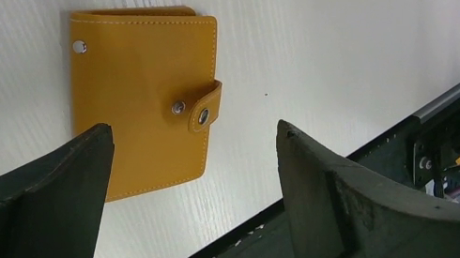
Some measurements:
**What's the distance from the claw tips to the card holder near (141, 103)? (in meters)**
0.057 meters.

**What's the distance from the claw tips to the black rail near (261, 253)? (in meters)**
0.202 meters.

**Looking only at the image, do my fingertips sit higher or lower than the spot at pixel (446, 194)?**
Higher.

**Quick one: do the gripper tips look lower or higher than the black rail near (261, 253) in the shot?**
Higher.

